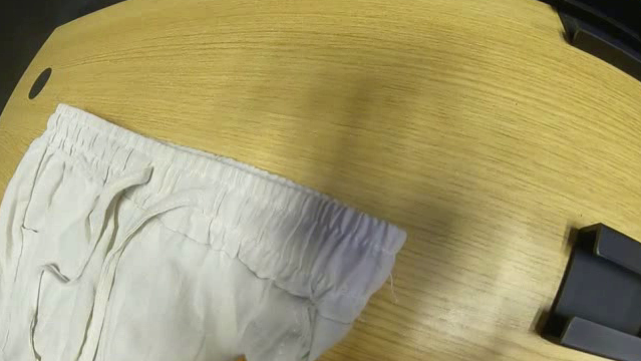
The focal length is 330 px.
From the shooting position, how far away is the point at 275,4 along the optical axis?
21.5 cm

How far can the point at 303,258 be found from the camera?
0.457 feet

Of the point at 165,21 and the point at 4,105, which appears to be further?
the point at 4,105

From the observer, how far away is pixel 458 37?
16.6 cm

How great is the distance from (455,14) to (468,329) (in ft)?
0.668

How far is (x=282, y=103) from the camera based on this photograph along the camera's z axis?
17.8 centimetres

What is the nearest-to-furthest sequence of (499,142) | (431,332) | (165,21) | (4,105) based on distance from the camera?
(431,332)
(499,142)
(165,21)
(4,105)

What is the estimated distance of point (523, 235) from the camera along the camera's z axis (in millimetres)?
124

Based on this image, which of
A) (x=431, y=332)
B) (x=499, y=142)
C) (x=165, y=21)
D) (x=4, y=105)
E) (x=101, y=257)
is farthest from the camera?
(x=4, y=105)

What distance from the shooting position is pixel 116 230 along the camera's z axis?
0.173m

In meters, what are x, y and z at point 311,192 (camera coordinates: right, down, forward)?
(-0.004, 0.006, 0.151)

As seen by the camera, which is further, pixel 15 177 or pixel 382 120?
pixel 15 177

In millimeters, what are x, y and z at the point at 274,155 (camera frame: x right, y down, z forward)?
(-24, -15, 168)

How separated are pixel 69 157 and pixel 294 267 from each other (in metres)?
0.203

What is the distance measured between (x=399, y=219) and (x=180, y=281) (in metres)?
0.118

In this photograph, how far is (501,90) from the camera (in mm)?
149

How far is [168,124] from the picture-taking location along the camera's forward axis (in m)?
0.197

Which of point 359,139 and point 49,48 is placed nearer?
point 359,139

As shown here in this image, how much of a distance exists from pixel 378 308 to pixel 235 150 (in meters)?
0.119

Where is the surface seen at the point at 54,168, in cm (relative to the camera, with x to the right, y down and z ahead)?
(-21.2, -2.0, 19.7)

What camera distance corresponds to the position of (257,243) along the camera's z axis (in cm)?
14.7

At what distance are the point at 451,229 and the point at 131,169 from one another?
189 mm

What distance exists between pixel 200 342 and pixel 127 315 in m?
0.056
